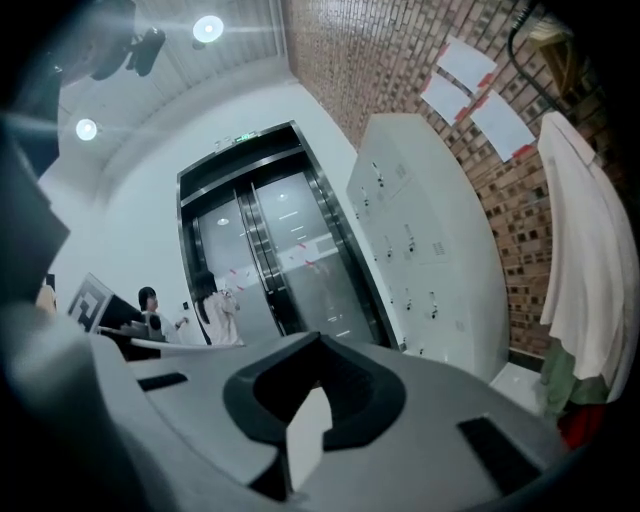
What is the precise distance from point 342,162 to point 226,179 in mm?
1493

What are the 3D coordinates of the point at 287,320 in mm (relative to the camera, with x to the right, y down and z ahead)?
(-355, 741, 1576)

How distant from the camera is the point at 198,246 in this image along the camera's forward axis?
1.721 meters

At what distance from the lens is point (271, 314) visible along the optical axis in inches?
60.57

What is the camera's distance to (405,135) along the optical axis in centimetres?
65.3

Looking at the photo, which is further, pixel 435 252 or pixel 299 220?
pixel 299 220

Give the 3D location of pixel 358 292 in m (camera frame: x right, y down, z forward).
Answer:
(0.440, 0.435, 1.635)

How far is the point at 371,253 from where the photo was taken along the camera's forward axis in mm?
1501

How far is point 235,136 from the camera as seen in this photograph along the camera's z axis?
1.773m

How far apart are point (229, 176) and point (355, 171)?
1563 millimetres

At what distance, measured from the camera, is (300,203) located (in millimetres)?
1826

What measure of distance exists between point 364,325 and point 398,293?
0.632m

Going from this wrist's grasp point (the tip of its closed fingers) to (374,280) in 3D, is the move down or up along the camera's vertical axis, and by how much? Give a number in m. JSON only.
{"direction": "down", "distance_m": 0.217}

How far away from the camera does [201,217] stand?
1.784 m

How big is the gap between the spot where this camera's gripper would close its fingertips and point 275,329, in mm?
1727

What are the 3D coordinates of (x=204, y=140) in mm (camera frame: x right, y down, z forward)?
(-1912, -1890, 1780)

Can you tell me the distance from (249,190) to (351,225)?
1423mm

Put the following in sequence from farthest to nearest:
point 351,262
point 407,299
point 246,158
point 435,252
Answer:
point 246,158 → point 351,262 → point 407,299 → point 435,252

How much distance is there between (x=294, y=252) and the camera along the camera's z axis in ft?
5.678

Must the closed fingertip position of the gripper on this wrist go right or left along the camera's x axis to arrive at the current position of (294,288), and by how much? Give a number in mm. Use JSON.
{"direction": "left", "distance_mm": 276}

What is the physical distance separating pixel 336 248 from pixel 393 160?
1141mm

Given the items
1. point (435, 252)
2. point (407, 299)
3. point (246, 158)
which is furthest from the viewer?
point (246, 158)

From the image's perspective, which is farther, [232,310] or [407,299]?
[232,310]

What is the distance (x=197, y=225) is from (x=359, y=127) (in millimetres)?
2464

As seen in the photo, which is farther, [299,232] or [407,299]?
[299,232]

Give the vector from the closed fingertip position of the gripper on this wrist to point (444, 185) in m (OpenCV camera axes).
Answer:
(0.659, -0.410, 0.505)

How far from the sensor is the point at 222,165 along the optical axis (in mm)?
1869
